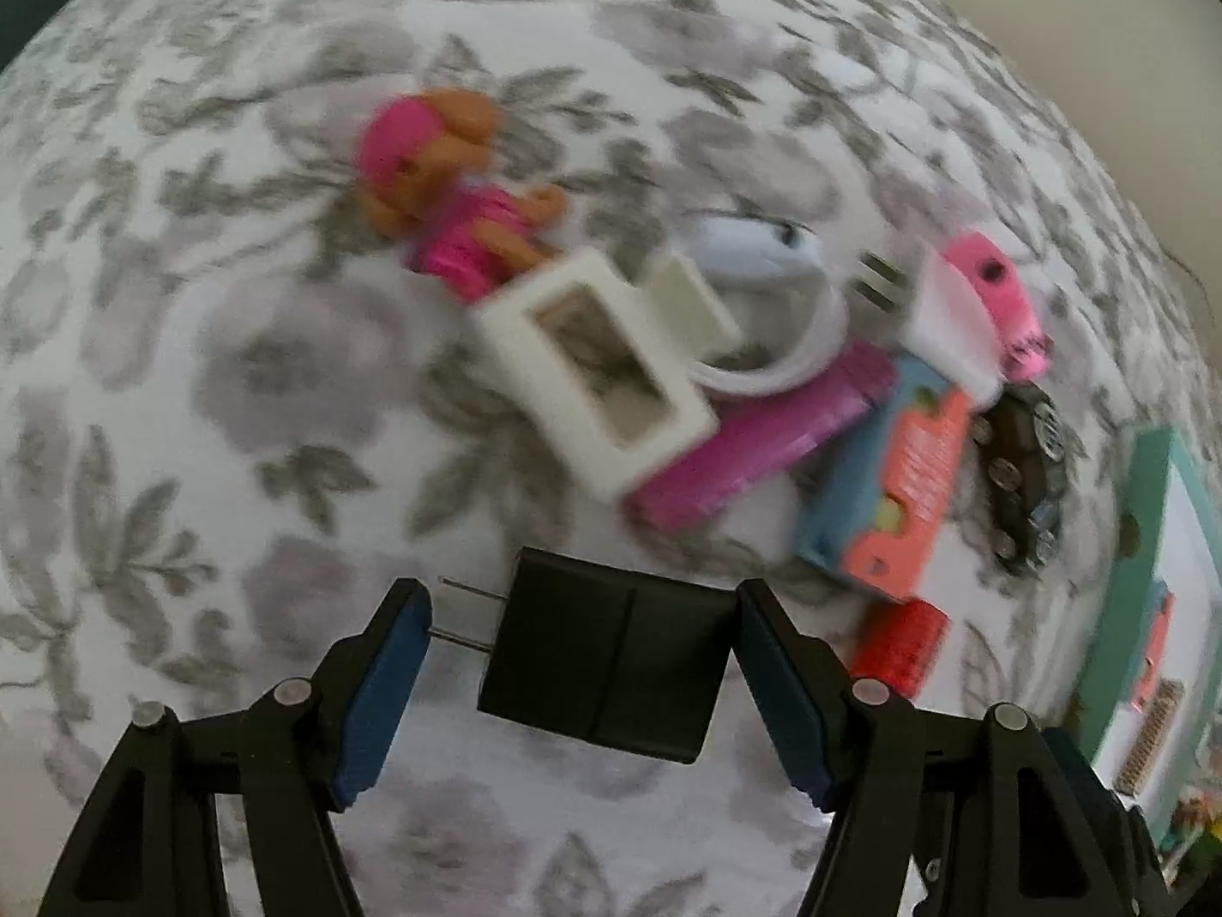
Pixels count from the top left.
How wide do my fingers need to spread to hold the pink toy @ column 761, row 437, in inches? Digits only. 0.7
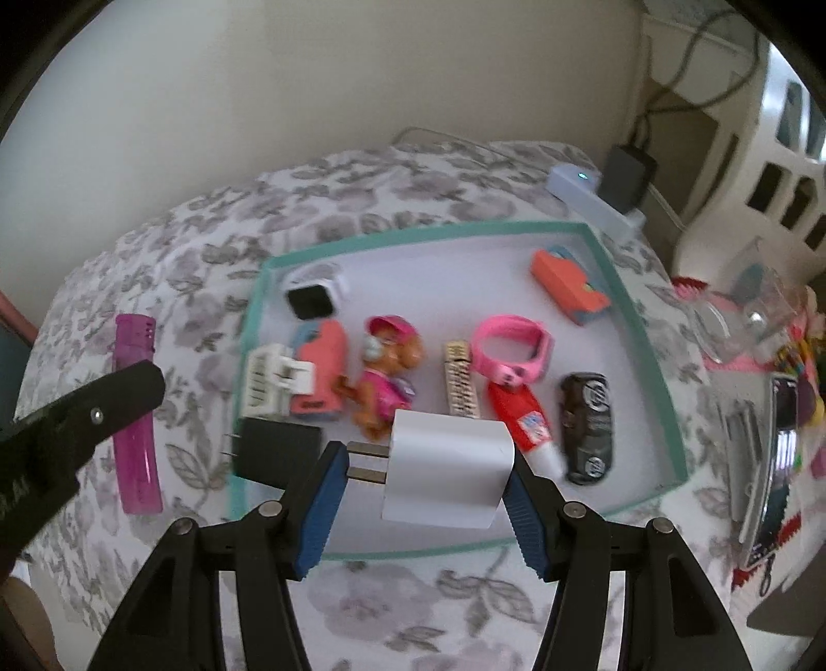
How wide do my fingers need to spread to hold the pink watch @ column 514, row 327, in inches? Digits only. 1.9
